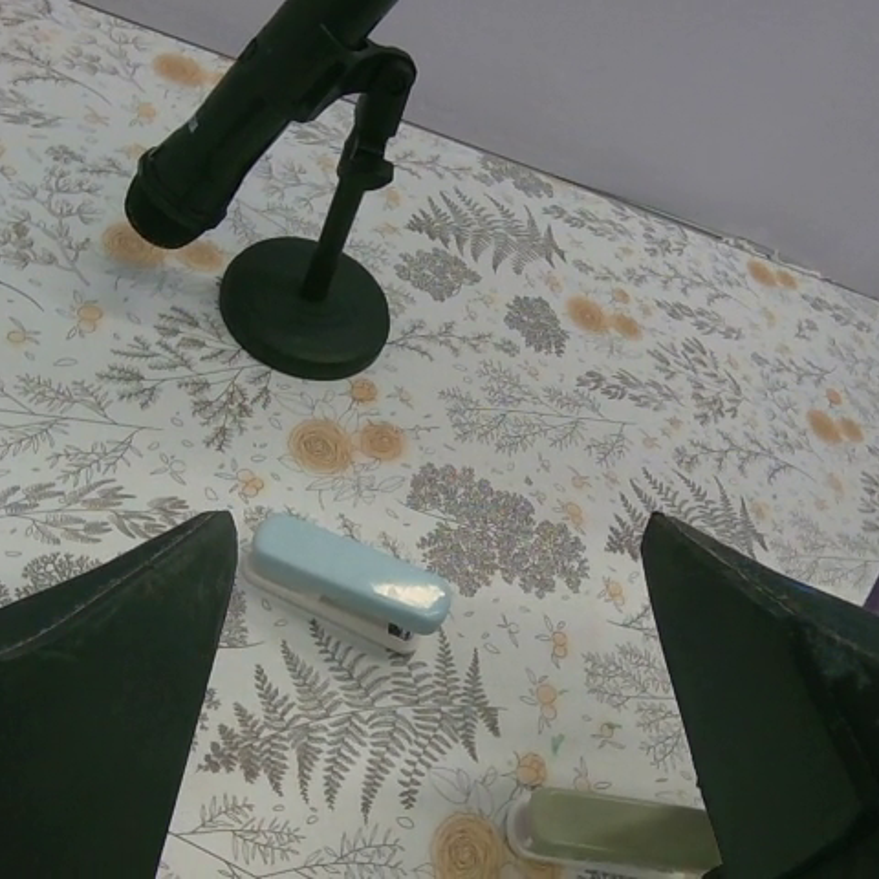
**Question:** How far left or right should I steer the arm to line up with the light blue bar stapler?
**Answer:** Left: 3.7 cm

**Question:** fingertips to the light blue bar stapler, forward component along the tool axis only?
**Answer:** Around 8.8 cm

